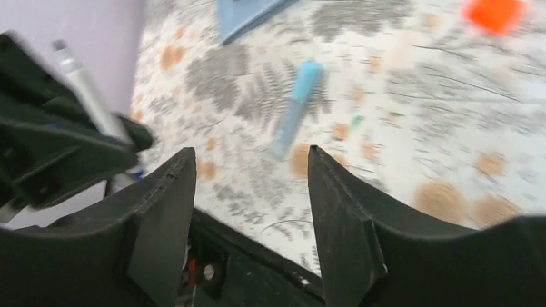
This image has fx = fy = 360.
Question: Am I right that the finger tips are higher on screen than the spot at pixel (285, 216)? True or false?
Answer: True.

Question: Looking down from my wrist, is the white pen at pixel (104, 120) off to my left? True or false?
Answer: True.

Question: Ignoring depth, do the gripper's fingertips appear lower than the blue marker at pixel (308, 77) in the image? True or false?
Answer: True.

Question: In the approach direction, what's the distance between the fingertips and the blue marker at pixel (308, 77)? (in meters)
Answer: About 0.20 m.

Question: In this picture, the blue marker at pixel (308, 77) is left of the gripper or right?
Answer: Right.

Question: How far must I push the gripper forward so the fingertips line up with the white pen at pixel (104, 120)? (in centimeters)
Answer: About 4 cm.

